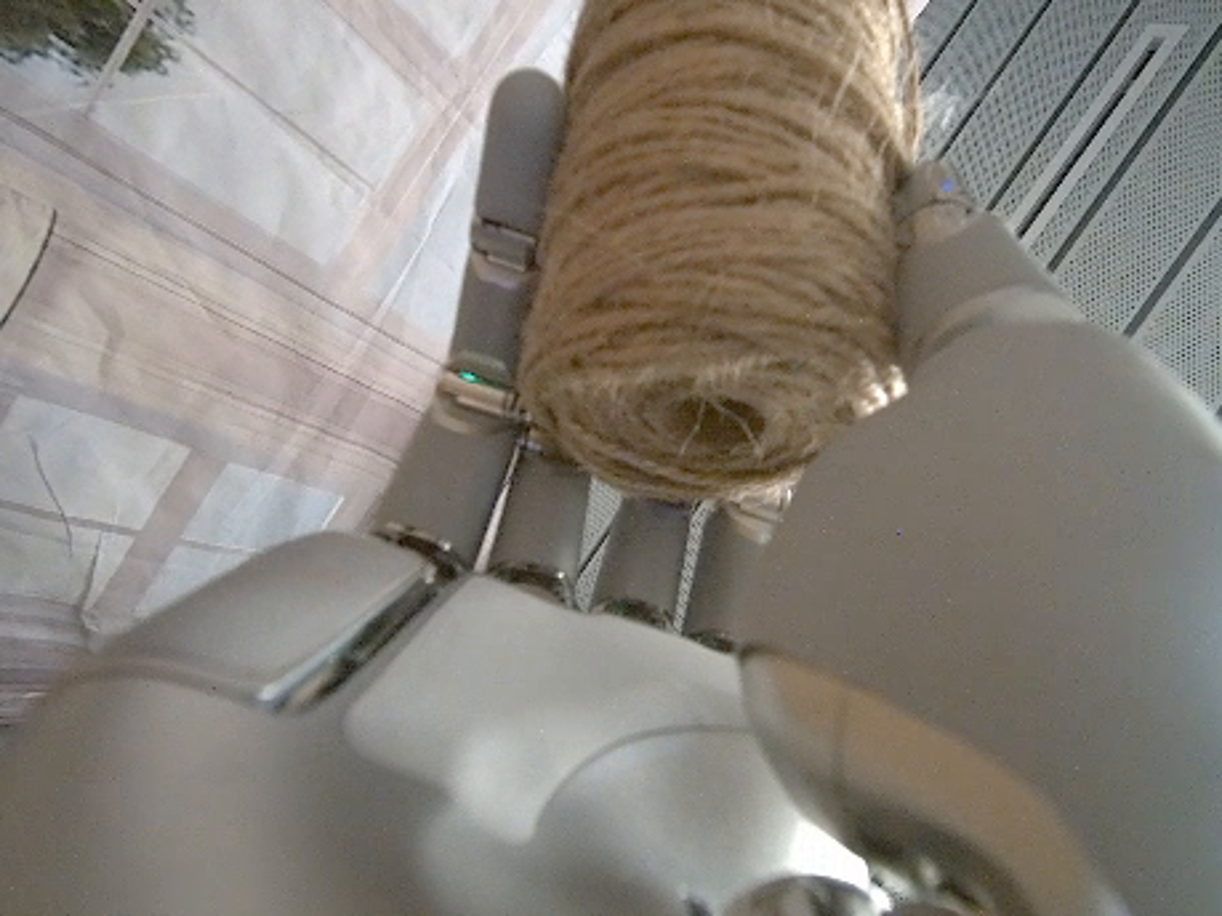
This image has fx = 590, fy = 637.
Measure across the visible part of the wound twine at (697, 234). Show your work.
True span ~ 5.6 cm
Edge pixels: (544, 226), (892, 245)
Apparent span = sqrt((892 - 544)**2 + (245 - 226)**2) = 349 px
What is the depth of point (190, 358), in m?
0.488
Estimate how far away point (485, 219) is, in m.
0.103
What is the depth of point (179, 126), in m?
0.417
